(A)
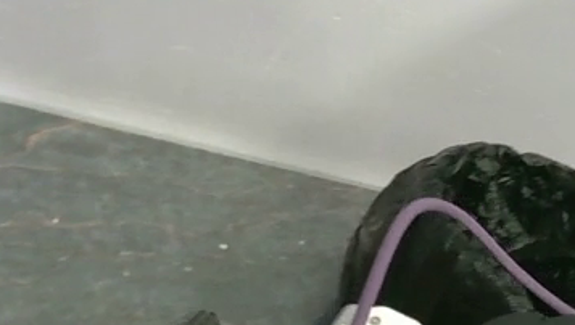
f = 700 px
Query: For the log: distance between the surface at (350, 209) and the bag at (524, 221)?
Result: Around 327 millimetres.
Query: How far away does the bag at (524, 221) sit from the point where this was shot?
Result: Around 573 millimetres.
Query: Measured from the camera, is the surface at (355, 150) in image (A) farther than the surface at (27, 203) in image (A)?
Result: Yes.
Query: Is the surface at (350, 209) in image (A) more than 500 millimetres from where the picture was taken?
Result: Yes.
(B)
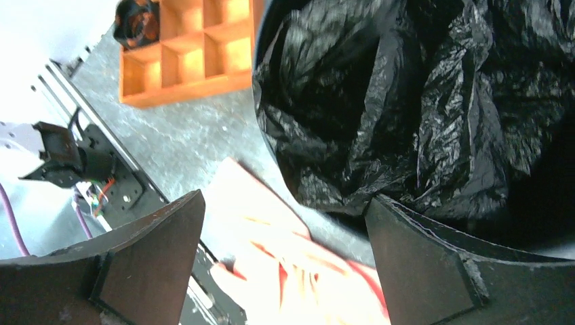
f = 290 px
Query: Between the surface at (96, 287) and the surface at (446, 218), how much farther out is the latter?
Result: Around 80 millimetres.
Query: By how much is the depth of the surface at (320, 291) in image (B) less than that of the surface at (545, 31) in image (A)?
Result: 465 millimetres.
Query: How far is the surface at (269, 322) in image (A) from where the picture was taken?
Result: Around 683 millimetres.
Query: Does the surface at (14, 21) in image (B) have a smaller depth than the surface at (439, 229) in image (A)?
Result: No.
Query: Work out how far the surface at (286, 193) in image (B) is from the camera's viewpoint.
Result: Around 442 millimetres.
